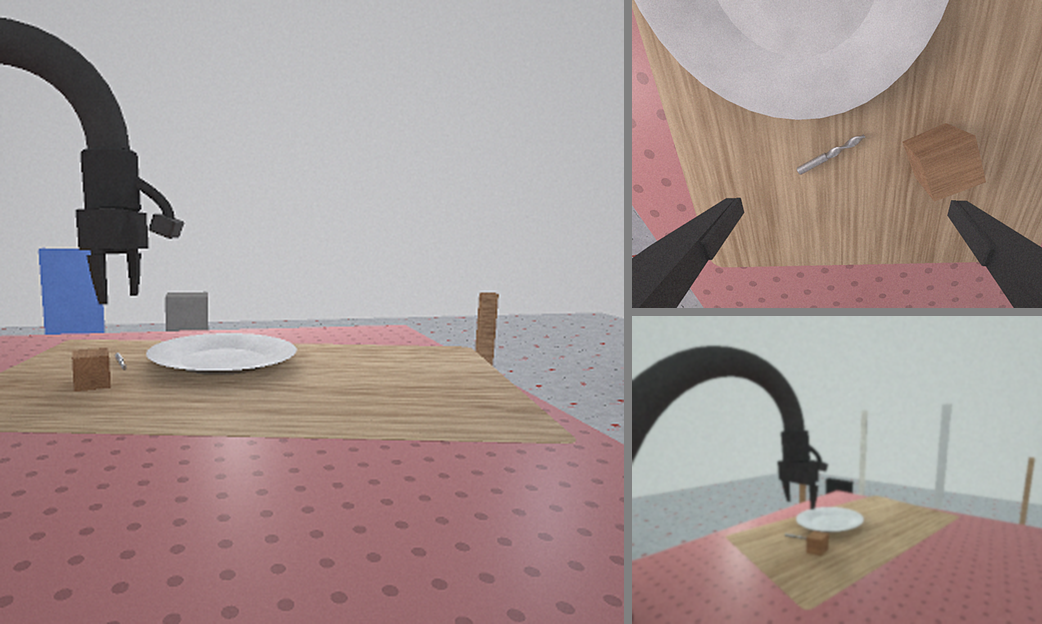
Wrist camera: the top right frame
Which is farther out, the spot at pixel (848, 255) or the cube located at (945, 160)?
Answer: spot at pixel (848, 255)
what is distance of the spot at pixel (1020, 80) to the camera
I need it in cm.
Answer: 16.6
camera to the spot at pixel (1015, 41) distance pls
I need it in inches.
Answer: 6.2
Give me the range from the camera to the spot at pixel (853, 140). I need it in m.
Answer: 0.177
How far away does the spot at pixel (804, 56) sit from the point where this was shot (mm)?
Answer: 154
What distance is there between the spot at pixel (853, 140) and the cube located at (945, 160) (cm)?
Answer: 7.1
